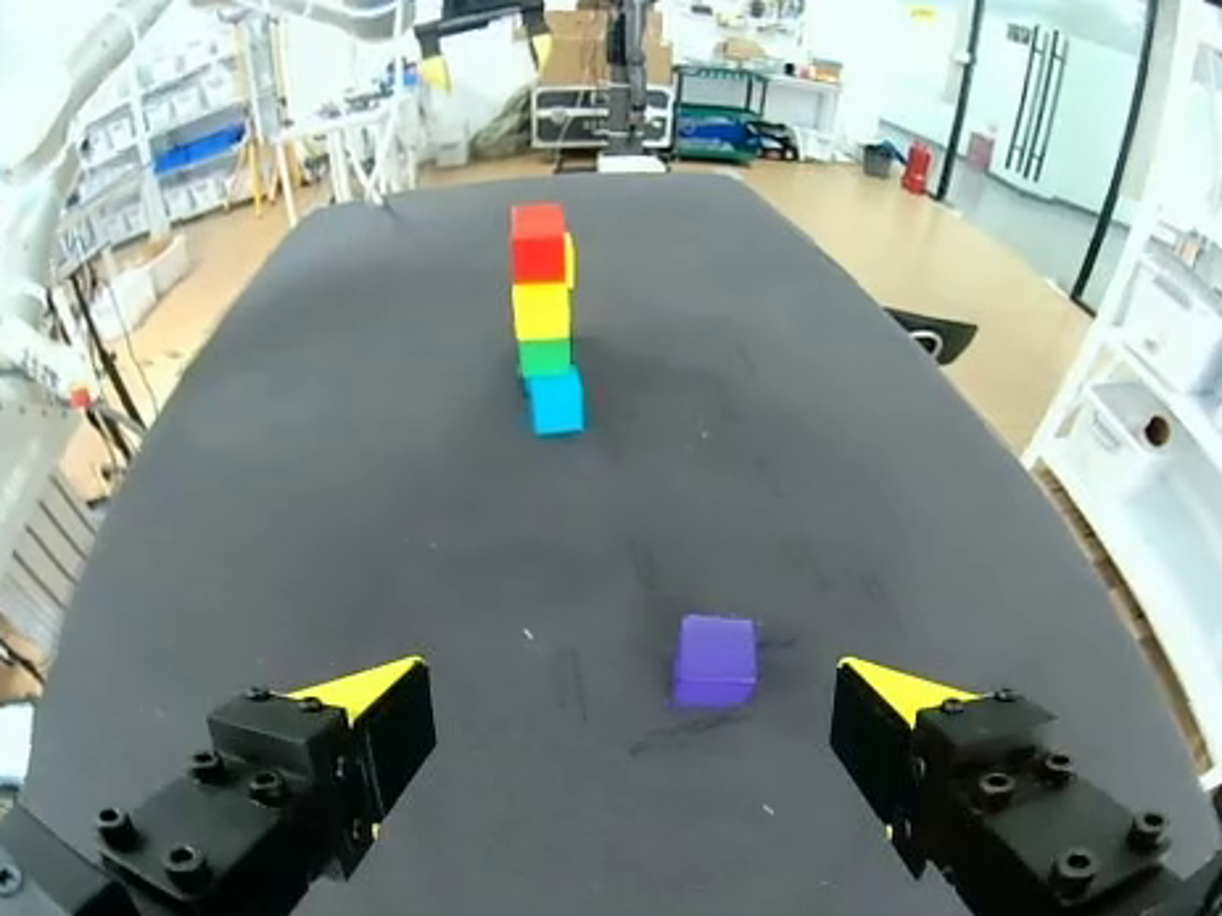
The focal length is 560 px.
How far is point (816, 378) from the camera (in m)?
0.400
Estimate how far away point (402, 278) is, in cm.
49.6
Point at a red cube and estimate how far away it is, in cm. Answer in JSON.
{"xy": [539, 225], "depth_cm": 29.4}
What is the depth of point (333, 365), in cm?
38.8
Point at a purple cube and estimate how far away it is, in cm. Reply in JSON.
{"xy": [716, 674], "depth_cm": 20.6}
